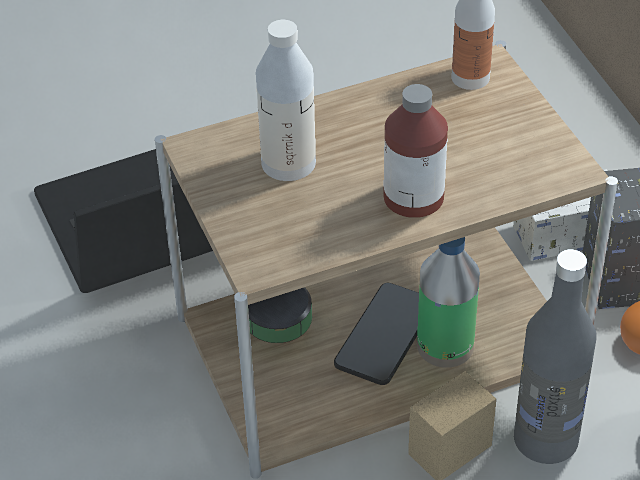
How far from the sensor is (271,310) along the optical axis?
184.0 centimetres

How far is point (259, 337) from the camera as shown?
72.64 inches

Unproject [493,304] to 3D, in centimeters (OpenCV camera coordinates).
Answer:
(21.8, 8.1, 188.7)

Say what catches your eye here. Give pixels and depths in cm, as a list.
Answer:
- box [451,426]: 166.2 cm

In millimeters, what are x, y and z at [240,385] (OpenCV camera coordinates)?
(-96, 175, 1803)

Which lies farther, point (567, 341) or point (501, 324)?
point (501, 324)

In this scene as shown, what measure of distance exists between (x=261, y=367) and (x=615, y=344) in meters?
0.44

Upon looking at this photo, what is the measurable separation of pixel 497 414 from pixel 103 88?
0.81 m

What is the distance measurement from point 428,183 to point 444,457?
0.33 metres

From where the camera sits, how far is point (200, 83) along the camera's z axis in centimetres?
222.8

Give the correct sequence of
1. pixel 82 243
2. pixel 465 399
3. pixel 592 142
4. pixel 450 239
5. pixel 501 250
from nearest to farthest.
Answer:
pixel 450 239, pixel 465 399, pixel 82 243, pixel 501 250, pixel 592 142

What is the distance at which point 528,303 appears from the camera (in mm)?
1887

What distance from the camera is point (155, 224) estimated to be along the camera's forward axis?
6.085 ft

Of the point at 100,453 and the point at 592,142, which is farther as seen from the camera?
the point at 592,142

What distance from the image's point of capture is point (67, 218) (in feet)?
6.61

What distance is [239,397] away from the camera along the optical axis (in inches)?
70.47

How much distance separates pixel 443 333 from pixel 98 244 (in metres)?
0.43

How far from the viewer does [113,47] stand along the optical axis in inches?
90.28
